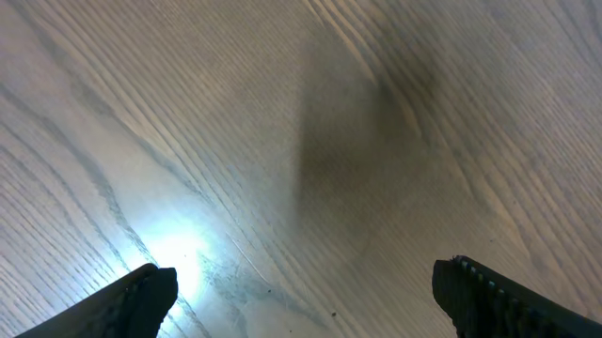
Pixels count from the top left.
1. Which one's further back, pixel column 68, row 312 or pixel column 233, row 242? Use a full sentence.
Comparing pixel column 68, row 312 with pixel column 233, row 242, the object at greater depth is pixel column 233, row 242.
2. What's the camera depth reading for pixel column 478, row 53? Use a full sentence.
From the viewpoint of this photo, pixel column 478, row 53 is 29.6 cm away.
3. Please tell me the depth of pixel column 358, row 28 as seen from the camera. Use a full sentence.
The depth at pixel column 358, row 28 is 28.3 cm.
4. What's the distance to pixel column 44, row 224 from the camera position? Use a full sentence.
Pixel column 44, row 224 sits 24.4 cm from the camera.
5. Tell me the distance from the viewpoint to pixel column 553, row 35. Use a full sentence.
Relative to the camera, pixel column 553, row 35 sits at a depth of 30.8 cm.
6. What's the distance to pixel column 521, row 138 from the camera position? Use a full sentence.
Pixel column 521, row 138 sits 29.7 cm from the camera.
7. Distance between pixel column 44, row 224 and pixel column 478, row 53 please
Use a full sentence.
Measured point to point, pixel column 44, row 224 and pixel column 478, row 53 are 41.5 cm apart.
